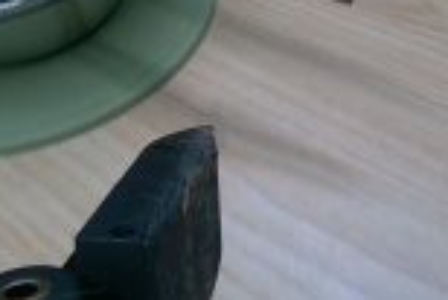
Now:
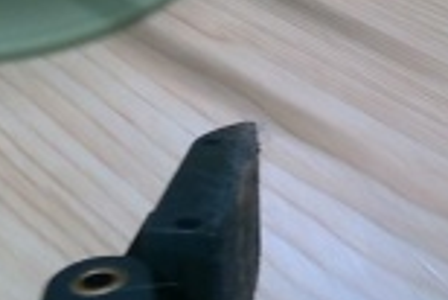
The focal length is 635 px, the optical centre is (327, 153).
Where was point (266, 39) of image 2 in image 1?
[252, 113]
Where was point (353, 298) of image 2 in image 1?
out of view
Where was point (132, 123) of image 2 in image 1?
hidden
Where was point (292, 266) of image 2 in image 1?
out of view
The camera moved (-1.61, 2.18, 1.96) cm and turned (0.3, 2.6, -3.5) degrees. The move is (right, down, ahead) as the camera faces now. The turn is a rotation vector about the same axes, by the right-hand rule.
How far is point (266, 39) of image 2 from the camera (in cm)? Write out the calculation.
In image 1: (252, 113)
Lens distortion: small
Corrected for the turn = (252, 113) rotated by (-0.3, -2.6, 3.5) degrees = (225, 111)
Shift in y = 111 - 39 = 72 px
Pixels from centre = 111 - 153 = -42 px
Depth = (focal length · move down - pixels from centre · move ahead) / shift = (635 · 2.18 - (-42) · 1.96) / 72 = (1384.3 - (-82.32)) / 72 = 1466.62 / 72 = 20.4 cm
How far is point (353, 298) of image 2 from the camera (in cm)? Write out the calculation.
In image 1: out of view, so can't triangulate
Depth by eye ≈ 15.0 cm
